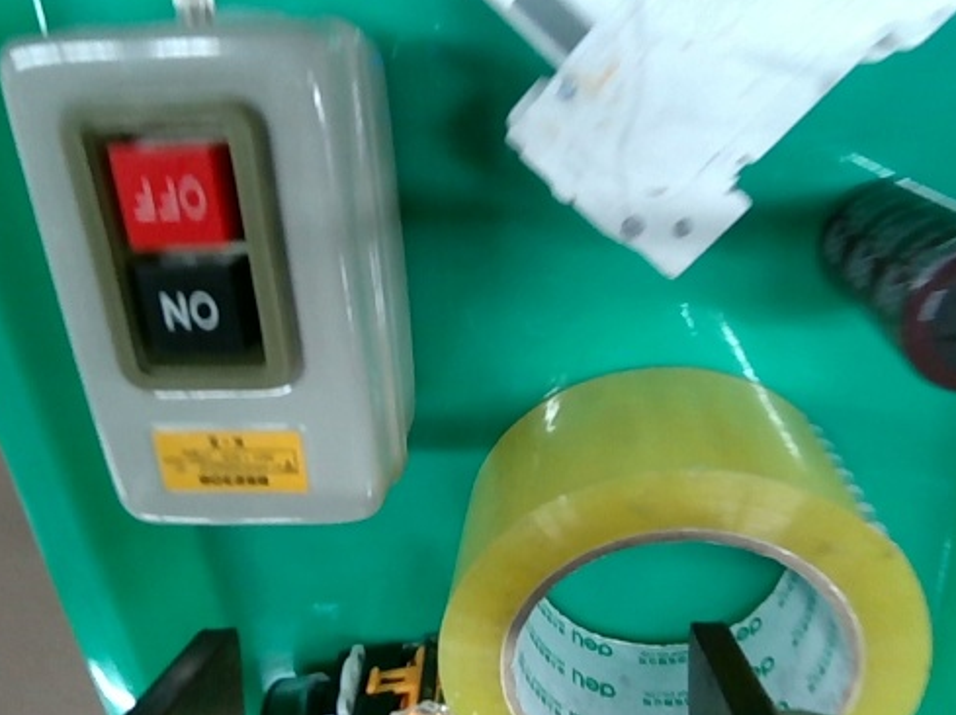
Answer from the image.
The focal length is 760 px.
To point right at the tape, the image-frame shift for the gripper is up.
The arm's lateral step to align the jaws with the tape is 4.0 centimetres right.
